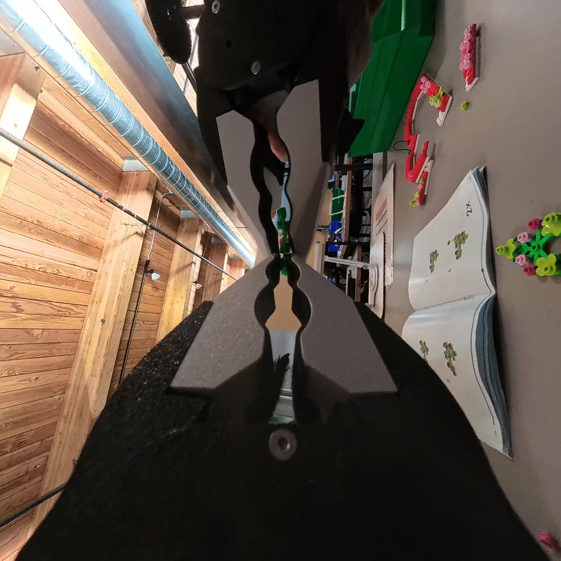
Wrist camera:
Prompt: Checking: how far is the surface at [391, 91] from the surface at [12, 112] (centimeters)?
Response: Roughly 243.2 centimeters

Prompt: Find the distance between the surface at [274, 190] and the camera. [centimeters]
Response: Roughly 17.7 centimeters

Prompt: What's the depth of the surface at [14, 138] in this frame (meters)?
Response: Roughly 1.461 meters

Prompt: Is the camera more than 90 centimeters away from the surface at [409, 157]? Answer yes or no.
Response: No

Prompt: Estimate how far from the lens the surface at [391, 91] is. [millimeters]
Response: Roughly 462 millimeters

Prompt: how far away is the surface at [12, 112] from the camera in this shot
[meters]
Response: Roughly 1.582 meters

